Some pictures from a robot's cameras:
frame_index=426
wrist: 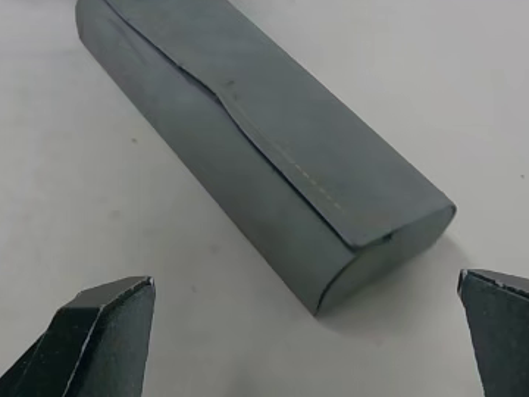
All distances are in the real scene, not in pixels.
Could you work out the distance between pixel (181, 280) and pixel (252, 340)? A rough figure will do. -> It's about 1 in.
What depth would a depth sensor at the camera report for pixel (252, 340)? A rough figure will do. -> Approximately 6 in.
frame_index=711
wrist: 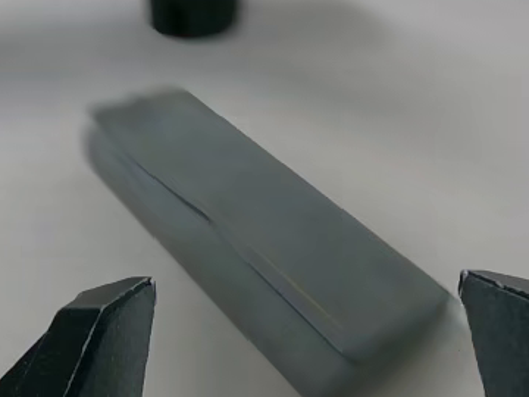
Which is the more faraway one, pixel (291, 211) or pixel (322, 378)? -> That would be pixel (291, 211).
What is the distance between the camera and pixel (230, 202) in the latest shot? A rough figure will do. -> I'd say 8 in.
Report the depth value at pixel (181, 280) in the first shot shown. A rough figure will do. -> Somewhere near 6 in.
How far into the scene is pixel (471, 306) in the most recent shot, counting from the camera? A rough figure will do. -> Roughly 4 in.
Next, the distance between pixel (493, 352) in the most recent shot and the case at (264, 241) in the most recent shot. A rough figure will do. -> About 4 in apart.
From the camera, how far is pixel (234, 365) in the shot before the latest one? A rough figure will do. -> 6 in.
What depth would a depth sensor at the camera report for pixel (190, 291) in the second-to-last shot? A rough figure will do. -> Around 6 in.
